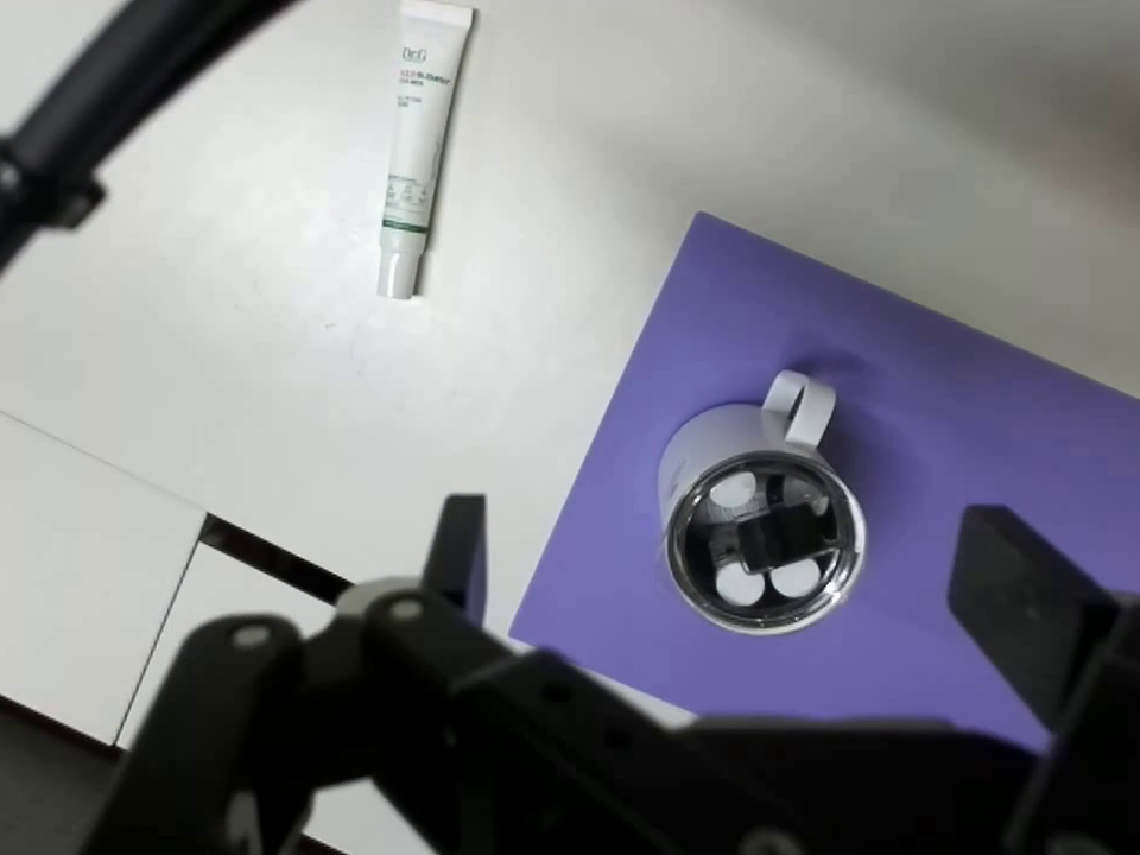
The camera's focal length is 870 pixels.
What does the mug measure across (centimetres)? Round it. Approximately 8 cm
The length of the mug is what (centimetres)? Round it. Approximately 12 cm
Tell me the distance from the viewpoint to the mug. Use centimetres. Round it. Approximately 38 cm
